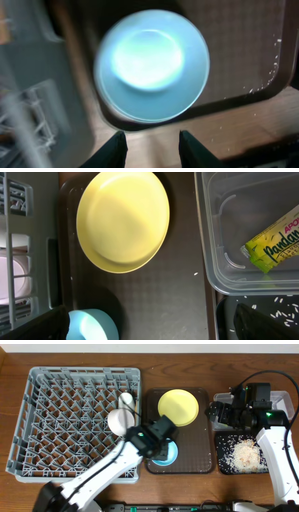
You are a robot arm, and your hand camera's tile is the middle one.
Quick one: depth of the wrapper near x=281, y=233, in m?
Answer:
Estimated at 0.196 metres.
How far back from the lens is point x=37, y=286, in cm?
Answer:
Looks like 31.7 centimetres.
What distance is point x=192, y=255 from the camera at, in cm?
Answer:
Its depth is about 25.4 centimetres.
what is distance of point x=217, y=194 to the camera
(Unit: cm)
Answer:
Roughly 23.8 centimetres.
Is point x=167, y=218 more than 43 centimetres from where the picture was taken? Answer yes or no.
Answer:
no
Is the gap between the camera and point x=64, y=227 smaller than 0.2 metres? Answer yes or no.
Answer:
no
